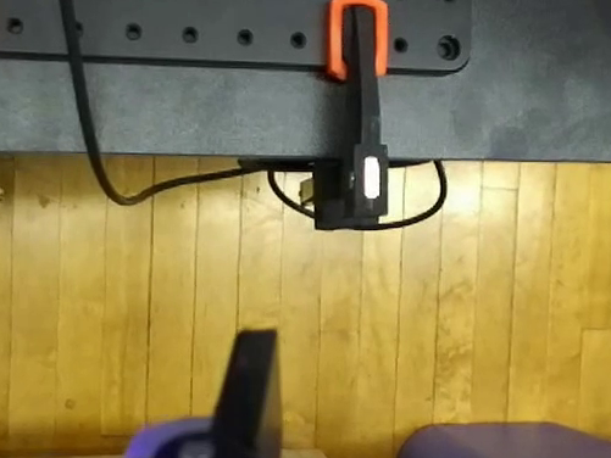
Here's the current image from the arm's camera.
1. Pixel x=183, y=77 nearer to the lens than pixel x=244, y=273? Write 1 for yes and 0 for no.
1
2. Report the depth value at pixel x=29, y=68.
Approximately 414 millimeters.
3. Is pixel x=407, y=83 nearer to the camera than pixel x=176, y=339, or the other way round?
Pixel x=407, y=83 is closer.
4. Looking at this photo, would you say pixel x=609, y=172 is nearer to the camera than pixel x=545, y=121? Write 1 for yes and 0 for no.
0
